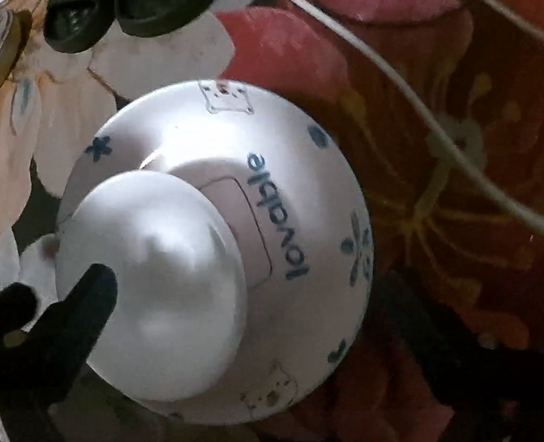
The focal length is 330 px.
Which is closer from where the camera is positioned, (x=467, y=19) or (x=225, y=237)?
(x=225, y=237)

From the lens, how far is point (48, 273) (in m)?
0.242

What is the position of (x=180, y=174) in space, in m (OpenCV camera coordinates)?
(-0.055, -0.027, 0.191)

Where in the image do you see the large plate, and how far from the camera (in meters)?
(305, 141), 0.156 meters

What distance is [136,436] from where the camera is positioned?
0.705ft

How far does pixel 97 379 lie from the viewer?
0.227 metres

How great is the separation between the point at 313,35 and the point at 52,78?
26.6 cm

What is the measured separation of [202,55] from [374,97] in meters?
0.136

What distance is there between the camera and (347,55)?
0.211m

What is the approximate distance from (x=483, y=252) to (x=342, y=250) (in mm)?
108

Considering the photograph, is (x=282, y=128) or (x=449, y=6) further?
(x=449, y=6)

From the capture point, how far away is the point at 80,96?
0.823 ft

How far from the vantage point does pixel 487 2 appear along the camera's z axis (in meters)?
0.189

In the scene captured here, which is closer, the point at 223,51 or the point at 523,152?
the point at 523,152

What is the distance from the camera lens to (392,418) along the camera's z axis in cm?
18.4

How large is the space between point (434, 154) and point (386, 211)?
51 mm

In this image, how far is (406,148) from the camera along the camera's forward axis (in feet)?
0.653

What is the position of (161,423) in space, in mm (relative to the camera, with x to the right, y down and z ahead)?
(-82, 163, 213)

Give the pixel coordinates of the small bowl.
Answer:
[166,274]
